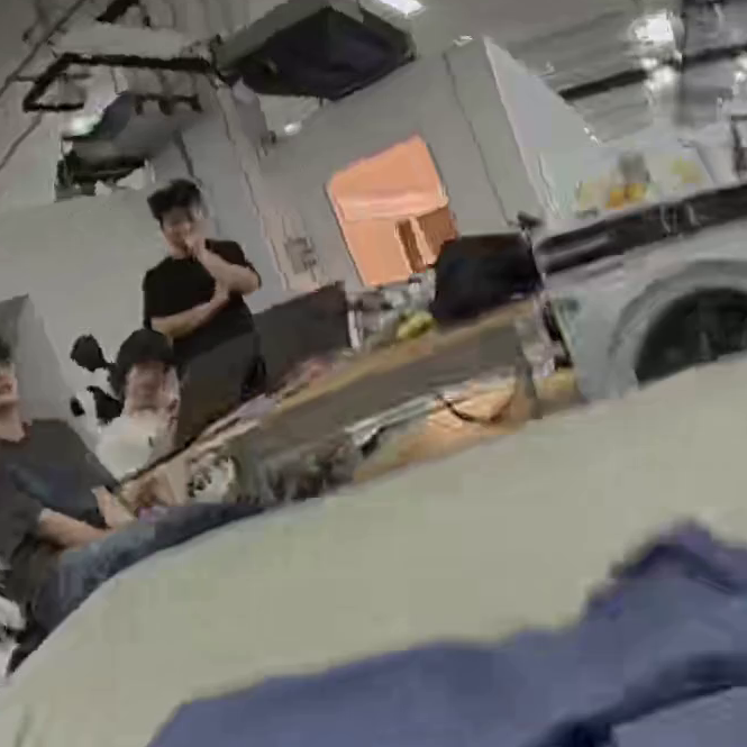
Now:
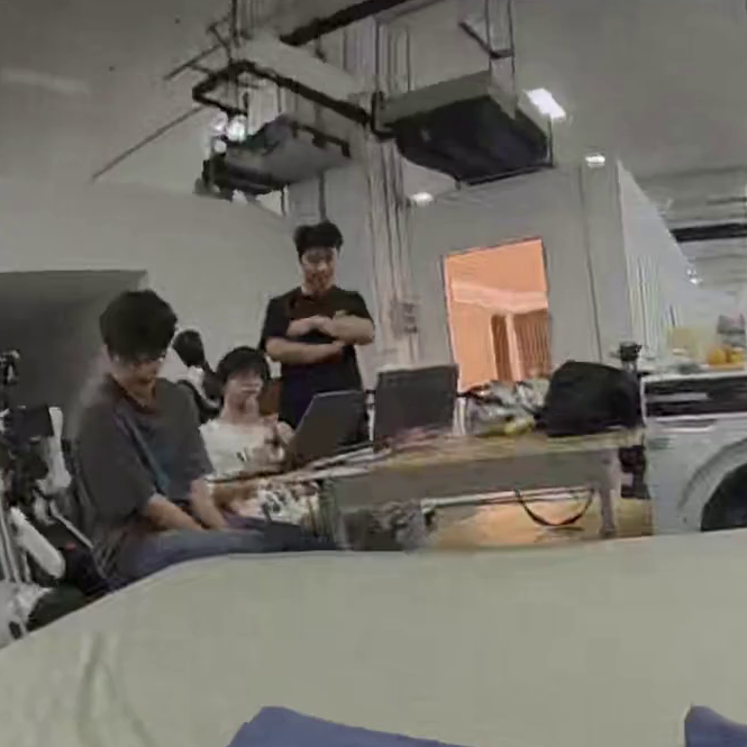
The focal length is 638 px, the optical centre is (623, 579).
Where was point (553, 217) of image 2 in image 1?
[429, 110]
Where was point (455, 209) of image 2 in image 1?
[325, 130]
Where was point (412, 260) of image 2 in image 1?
[295, 193]
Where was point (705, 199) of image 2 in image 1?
[587, 54]
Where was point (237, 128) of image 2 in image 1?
[80, 122]
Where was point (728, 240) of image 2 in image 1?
[620, 90]
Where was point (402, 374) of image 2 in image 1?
[281, 308]
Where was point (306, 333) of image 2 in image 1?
[188, 299]
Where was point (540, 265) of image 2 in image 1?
[429, 162]
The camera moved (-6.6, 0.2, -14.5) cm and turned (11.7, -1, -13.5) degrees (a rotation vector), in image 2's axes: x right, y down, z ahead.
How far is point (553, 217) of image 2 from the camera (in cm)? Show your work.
Match in image 1: (429, 110)
Lens distortion: too large to triangulate
Depth by eye: about 572.0 cm
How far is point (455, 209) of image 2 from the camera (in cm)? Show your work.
Match in image 1: (325, 130)
Lens distortion: too large to triangulate
Depth by eye: about 576.0 cm
